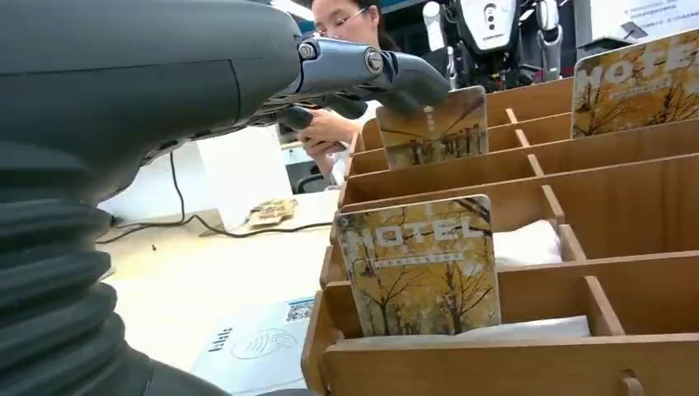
Query: What's the range from the camera to the spot at 654,82?
Options: 7.2 in | 3.6 in
Result: 7.2 in
Query: Less than 4 in between the lens and the spot at 607,102?
Options: No | Yes
Result: No
Query: how far away is the spot at 615,70 from the camera in this shot
Options: 7.1 in | 30.2 in | 18.6 in | 11.4 in
Result: 7.1 in
Query: Distance, the spot at 654,82 to the spot at 545,153?
Options: 2.4 in | 1.2 in
Result: 2.4 in
Query: The spot at 607,102 to the spot at 615,70, how far in inches?
Result: 0.7 in
Query: For this image, determine the depth of the spot at 598,85.
Options: 4.4 in | 2.7 in | 7.3 in
Result: 7.3 in
